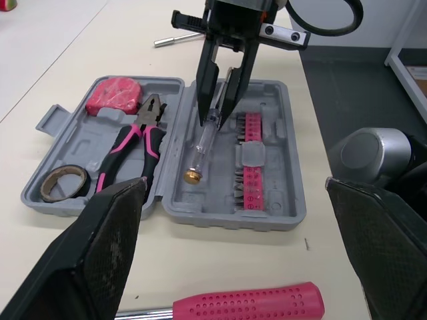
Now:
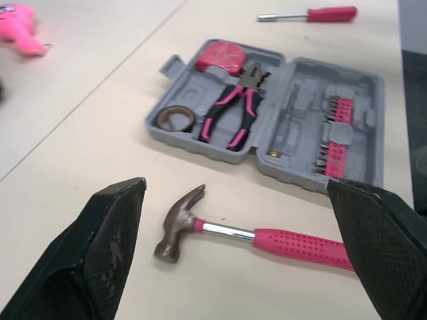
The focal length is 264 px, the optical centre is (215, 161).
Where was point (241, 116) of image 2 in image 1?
[143, 159]
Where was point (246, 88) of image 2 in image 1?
[144, 125]
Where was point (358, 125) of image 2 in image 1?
[270, 139]
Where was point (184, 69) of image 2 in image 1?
[70, 118]
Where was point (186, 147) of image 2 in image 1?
hidden
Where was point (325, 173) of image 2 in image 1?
[243, 205]
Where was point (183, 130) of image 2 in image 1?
[73, 195]
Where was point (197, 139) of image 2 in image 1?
hidden
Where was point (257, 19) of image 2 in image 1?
[154, 45]
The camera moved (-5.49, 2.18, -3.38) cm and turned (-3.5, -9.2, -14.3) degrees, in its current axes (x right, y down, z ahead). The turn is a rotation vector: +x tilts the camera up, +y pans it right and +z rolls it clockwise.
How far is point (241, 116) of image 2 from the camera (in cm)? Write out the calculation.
Same point in image 1: (143, 159)
Lens distortion: small
With the camera's turn undone = (143, 159) rotated by (3.5, 9.2, 14.3) degrees = (191, 131)
Disparity in x = 191 − 241 = -50 px
Pixels from centre = 191 − 215 = -24 px
Depth = (focal length × move right − pixels from centre × move ahead) ÷ disparity = (264 × (-5.49) − (-24) × (-3.38)) ÷ (-50) = (-1449.36 − 81.12) ÷ (-50) = -1530.48 ÷ (-50) = 30.6 cm
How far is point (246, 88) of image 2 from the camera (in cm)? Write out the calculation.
Same point in image 1: (144, 125)
Lens distortion: small
With the camera's turn undone = (144, 125) rotated by (3.5, 9.2, 14.3) degrees = (200, 99)
Disparity in x = 200 − 246 = -46 px
Pixels from centre = 200 − 215 = -15 px
Depth = (focal length × move right − pixels from centre × move ahead) ÷ disparity = (264 × (-5.49) − (-15) × (-3.38)) ÷ (-46) = (-1449.36 − 50.7) ÷ (-46) = -1500.06 ÷ (-46) = 32.6 cm
